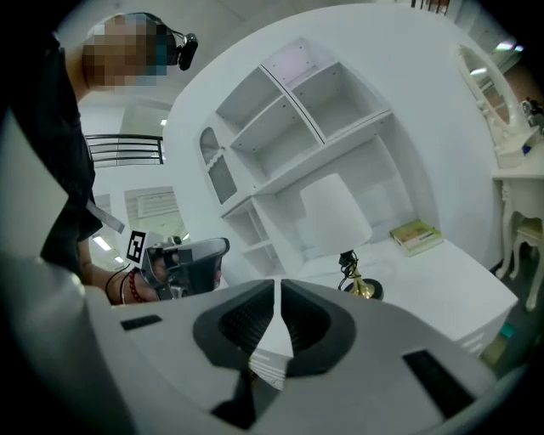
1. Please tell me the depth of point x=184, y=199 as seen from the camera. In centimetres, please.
154.7 centimetres
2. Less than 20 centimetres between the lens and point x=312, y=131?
no
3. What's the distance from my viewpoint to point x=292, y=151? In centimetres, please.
71.8 centimetres
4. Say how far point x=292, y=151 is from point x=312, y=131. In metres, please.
0.294 metres
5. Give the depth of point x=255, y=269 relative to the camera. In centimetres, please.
79.5 centimetres
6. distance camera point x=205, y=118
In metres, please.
1.081 metres
